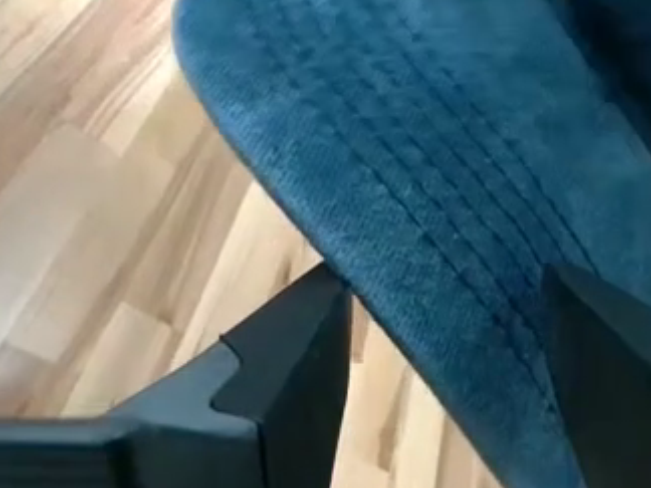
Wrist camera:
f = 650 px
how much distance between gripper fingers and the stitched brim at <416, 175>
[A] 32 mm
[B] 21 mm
[B]
